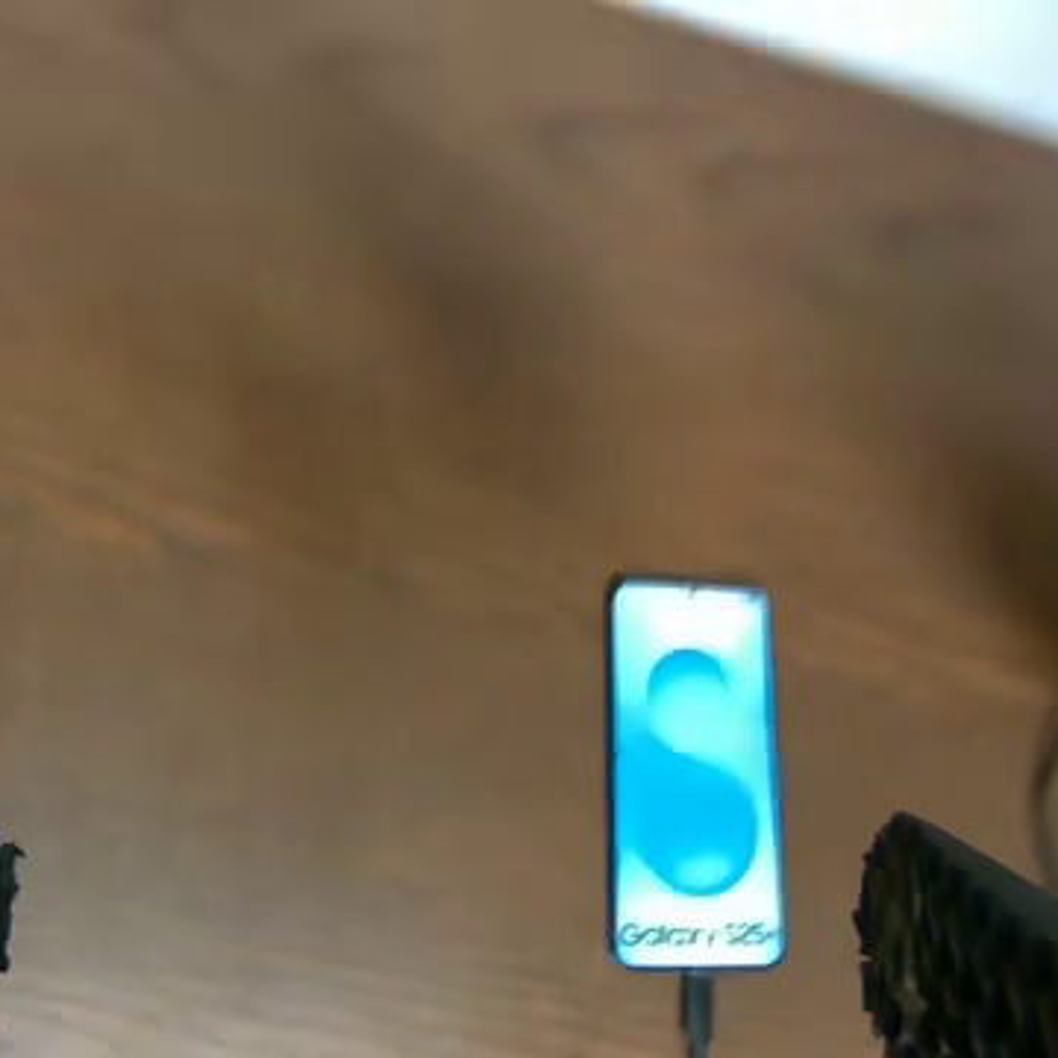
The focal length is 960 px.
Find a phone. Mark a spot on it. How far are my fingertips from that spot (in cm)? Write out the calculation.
Where the fingertips would meet: pixel (435, 868), depth ≈ 9.5 cm
Phone: pixel (695, 824), depth ≈ 39.7 cm
Ahead = object depth − fingertip depth = 39.7 − 9.5 = 30.2 cm
Right of the fingertips ≈ 10.5 cm
Down from the fingertips ≈ 8.9 cm
Distance = √(ahead² + right² + down²) = √(30.2² + 10.5² + 8.9²) = 33.2 cm
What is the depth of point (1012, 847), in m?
0.435
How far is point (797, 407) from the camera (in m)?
0.472
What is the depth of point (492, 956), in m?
0.373
